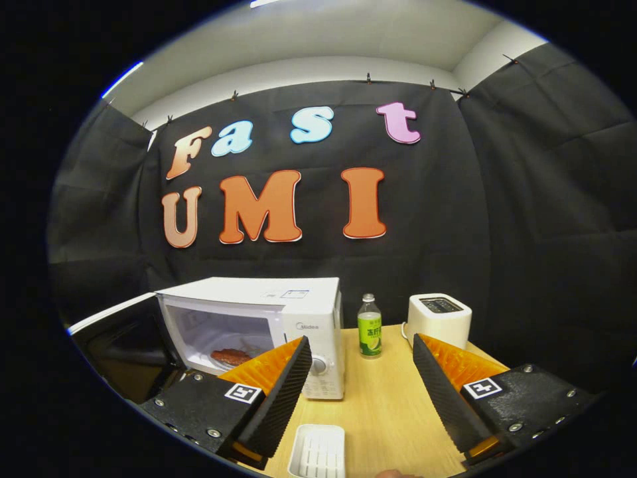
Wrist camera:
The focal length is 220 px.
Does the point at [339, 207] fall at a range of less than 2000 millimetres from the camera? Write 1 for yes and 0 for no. 1
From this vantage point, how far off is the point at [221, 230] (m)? 0.832
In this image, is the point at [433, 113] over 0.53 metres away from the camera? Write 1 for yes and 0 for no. 1
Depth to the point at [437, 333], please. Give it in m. 0.362
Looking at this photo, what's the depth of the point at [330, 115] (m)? 0.809
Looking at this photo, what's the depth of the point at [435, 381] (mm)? 76
